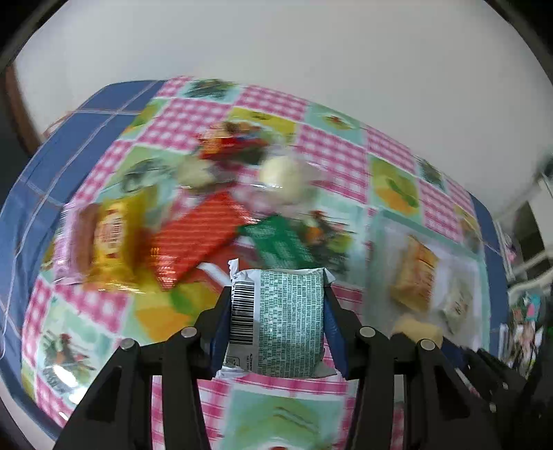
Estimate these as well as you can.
> In the actual world, the red box seen at (197, 239) is how far from point (211, 158), in m? Reply in plain English.
0.100 m
> Given 0.23 m, is the pale green snack packet seen at (280, 322) nearer the camera than that? (Y/N)
Y
> Seen from the camera, which is farther off, the pink checked patchwork cloth seen at (332, 145) or the round cream bun seen at (283, 173)? Reply in plain English.
Farther: the pink checked patchwork cloth
> i need the depth for point (211, 158)
Report lengths in m. Reply in plain English.
That's 0.233 m.
